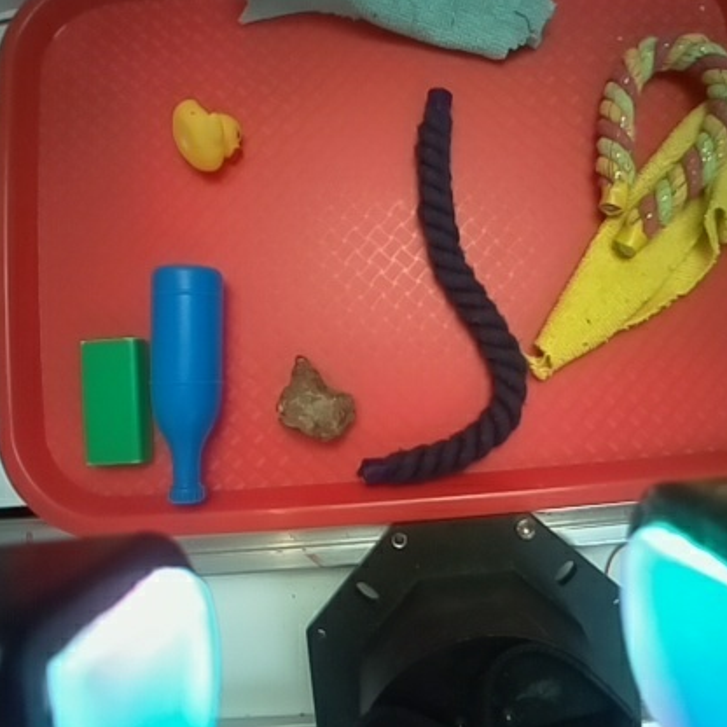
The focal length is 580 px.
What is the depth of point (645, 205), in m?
0.266
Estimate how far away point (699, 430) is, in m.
0.278
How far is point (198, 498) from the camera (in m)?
0.264
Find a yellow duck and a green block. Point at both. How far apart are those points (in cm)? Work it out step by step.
Yellow duck: pixel (208, 133), depth: about 26.3 cm
Green block: pixel (114, 399), depth: about 26.9 cm
Offset across the image: about 13.2 cm
Depth offset = 26.9 - 26.3 = 0.6 cm
Total distance = sqrt(offset across the image^2 + depth offset^2) = sqrt(13.2^2 + 0.6^2) = 13.2 cm
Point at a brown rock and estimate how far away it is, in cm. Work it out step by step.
Pixel: (313, 402)
Edges: (287, 385), (345, 433)
Span in the image = sqrt((345 - 287)^2 + (433 - 385)^2) = 75 px
Actual span: about 3.4 cm
Distance from the camera = focal length * actual span / span in the image = 580 * 3.4 / 75 = 26.3 cm
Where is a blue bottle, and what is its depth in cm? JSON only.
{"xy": [184, 376], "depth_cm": 25.5}
